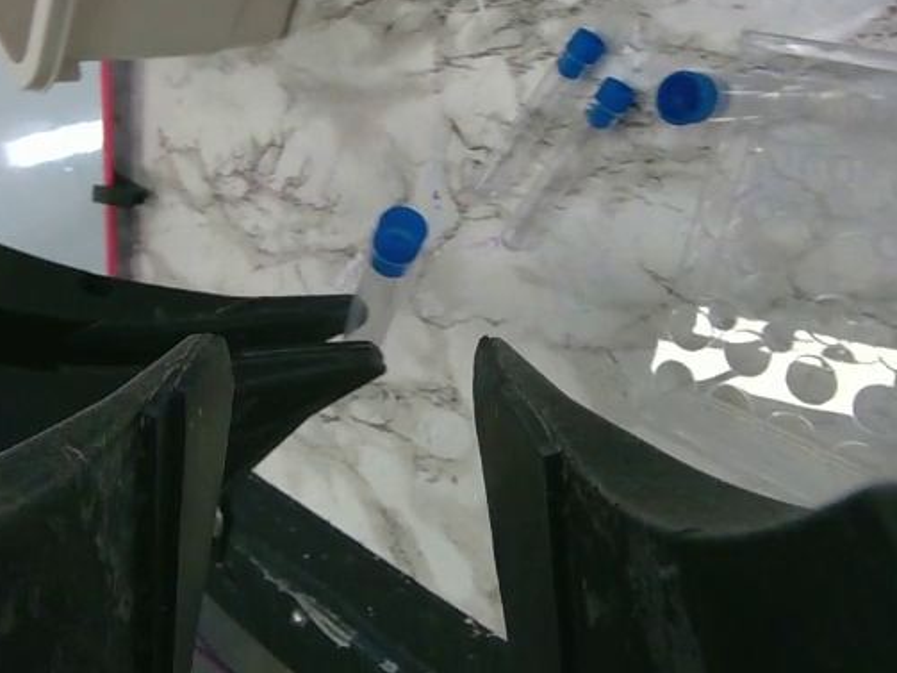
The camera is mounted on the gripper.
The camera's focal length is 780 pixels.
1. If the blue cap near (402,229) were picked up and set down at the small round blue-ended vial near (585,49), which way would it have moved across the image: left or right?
right
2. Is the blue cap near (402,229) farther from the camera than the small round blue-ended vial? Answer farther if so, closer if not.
closer
